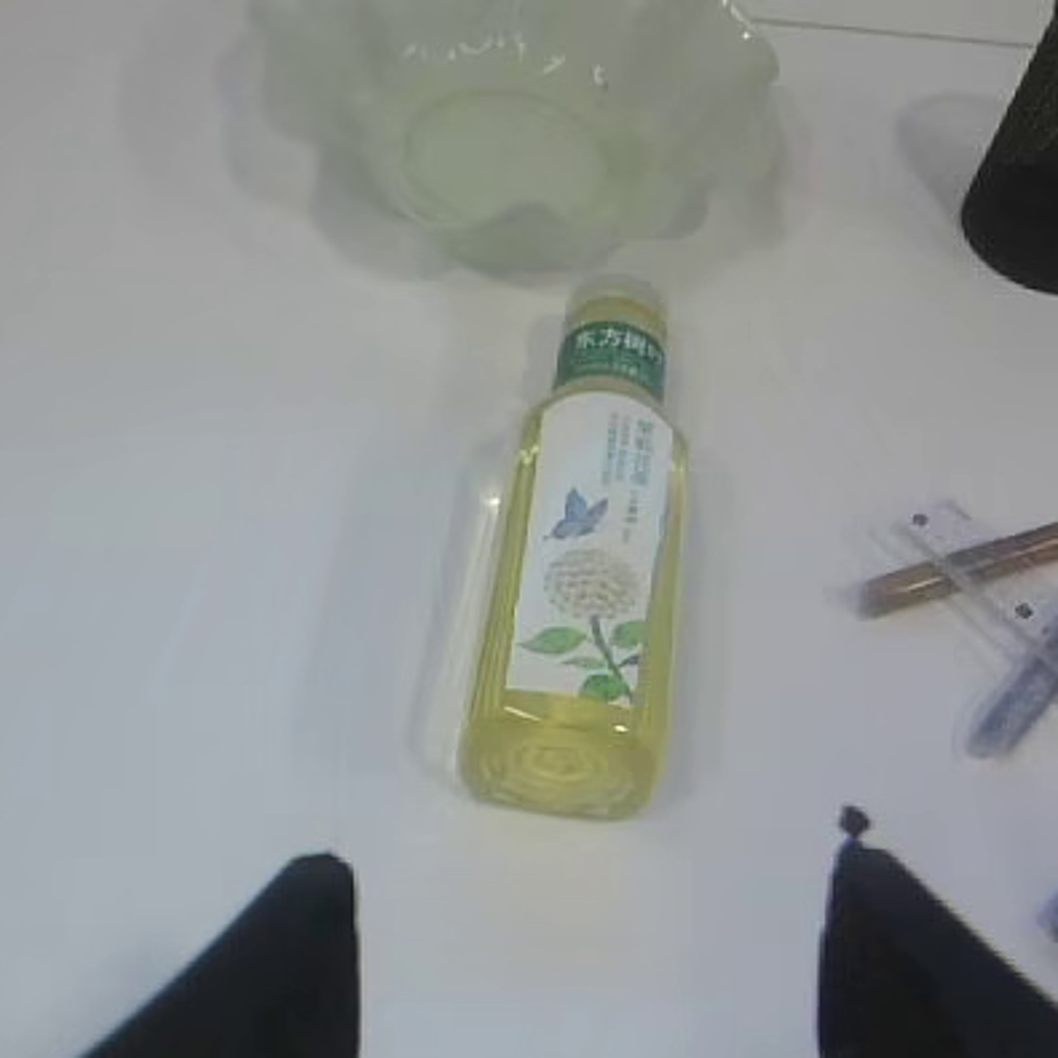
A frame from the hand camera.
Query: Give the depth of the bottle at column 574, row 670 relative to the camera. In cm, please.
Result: 37.6 centimetres.
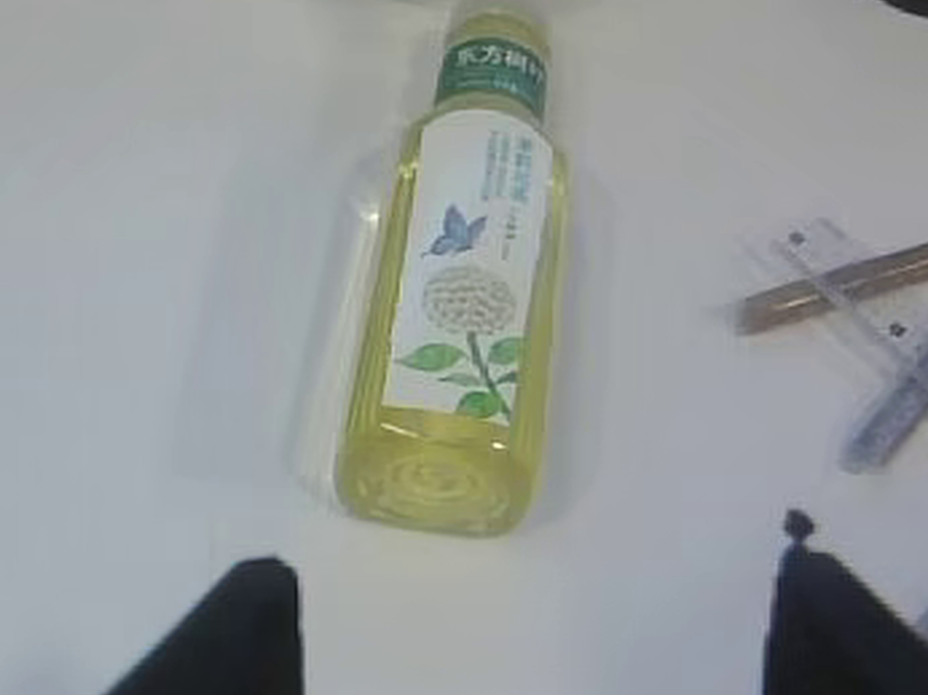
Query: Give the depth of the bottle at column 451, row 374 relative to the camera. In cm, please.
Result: 37.8 centimetres.
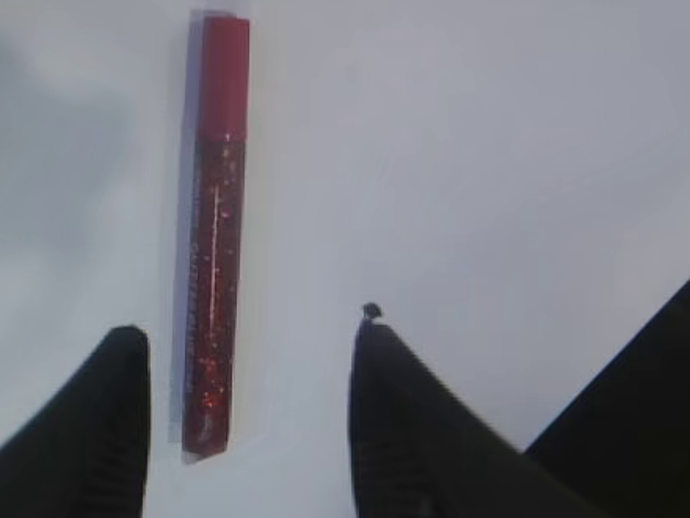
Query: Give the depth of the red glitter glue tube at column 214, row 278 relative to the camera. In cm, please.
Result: 21.5 centimetres.
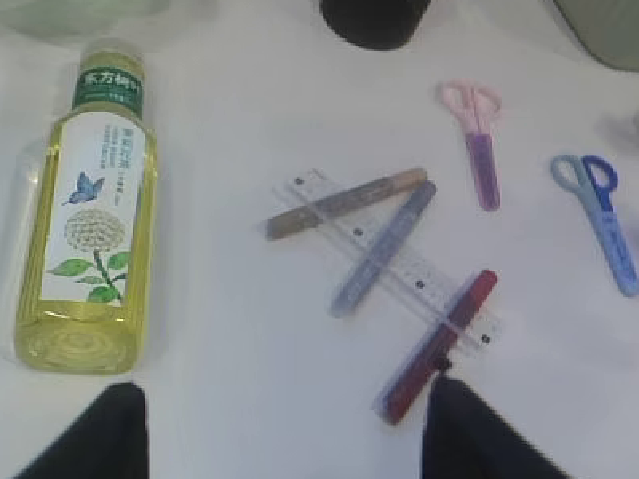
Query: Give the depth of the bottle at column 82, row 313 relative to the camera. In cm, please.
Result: 35.8 centimetres.
